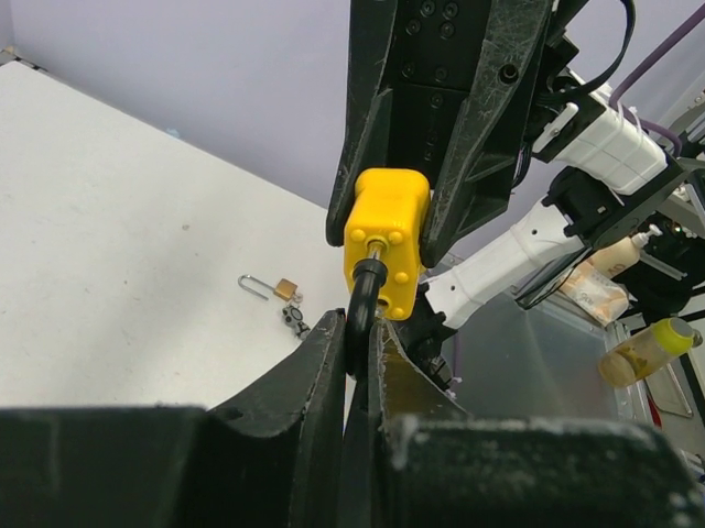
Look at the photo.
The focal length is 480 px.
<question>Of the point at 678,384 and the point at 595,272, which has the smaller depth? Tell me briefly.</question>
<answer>Pretty sure it's the point at 595,272.</answer>
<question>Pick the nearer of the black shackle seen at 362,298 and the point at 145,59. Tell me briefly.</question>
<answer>Going with the black shackle seen at 362,298.</answer>
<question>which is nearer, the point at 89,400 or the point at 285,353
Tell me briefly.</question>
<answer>It's the point at 89,400.</answer>
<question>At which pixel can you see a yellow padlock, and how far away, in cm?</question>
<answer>387,235, 15 centimetres</answer>
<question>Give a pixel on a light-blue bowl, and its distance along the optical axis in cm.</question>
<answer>This image doesn't seem to have a light-blue bowl in it.</answer>
